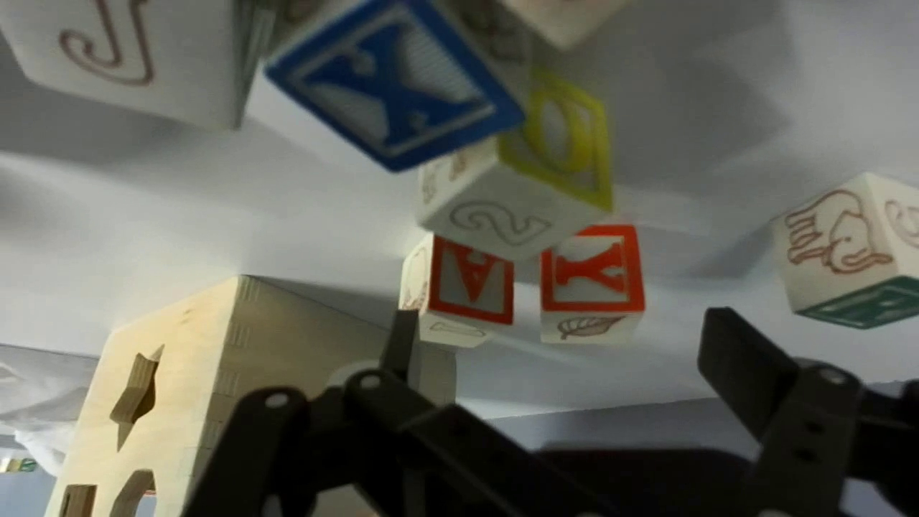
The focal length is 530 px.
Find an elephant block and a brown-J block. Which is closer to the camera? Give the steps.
Elephant block: at (836, 238), depth ≈ 13.9 cm
Brown-J block: at (136, 57), depth ≈ 7.4 cm
Comparison: 7.4 < 13.9
Answer: brown-J block
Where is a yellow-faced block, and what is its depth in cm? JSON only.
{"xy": [516, 191], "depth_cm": 10.0}
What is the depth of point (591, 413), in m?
0.426
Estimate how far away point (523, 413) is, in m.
0.457
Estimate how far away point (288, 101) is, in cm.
12.3
